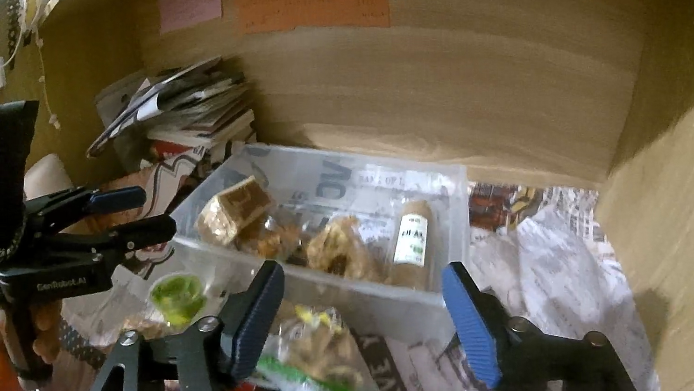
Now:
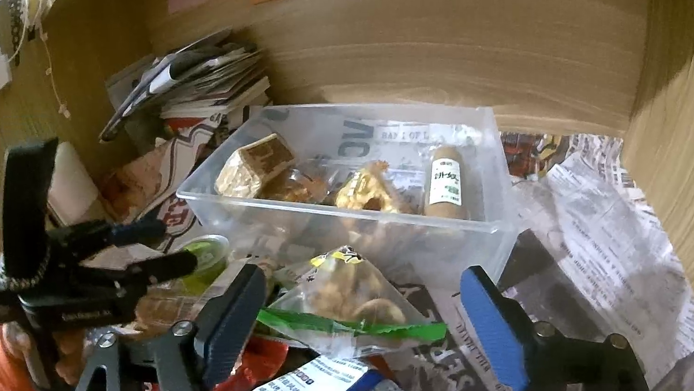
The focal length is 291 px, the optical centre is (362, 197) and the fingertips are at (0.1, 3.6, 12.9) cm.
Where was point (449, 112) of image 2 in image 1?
[424, 166]
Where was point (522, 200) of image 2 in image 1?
[487, 256]
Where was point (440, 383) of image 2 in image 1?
out of view
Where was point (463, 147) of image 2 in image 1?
[437, 196]
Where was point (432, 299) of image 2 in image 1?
[389, 350]
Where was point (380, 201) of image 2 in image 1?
[347, 258]
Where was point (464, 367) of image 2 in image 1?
out of view
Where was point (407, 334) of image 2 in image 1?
out of view
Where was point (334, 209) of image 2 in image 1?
[301, 269]
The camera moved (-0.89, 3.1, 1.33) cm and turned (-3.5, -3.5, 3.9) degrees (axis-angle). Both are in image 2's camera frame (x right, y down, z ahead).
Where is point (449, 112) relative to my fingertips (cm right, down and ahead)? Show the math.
Match in image 1: (424, 166)
Lens distortion: too large to triangulate
Depth ≈ 26.6 cm
Right of the camera ≈ 8.5 cm
Down from the camera ≈ -8.3 cm
Offset = (right, down, depth) - fingertips = (8.5, -8.3, 26.6) - (0.1, 3.6, 12.9) = (8.4, -11.9, 13.7) cm
Between the fingers? no
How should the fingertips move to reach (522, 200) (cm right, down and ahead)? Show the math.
Match in image 1: (487, 256)
Lens distortion: too large to triangulate
Depth ≈ 25.3 cm
Right of the camera ≈ 15.7 cm
Down from the camera ≈ 0.3 cm
Offset = (right, down, depth) - fingertips = (15.7, 0.3, 25.3) - (0.1, 3.6, 12.9) = (15.6, -3.3, 12.4) cm
Between the fingers? no
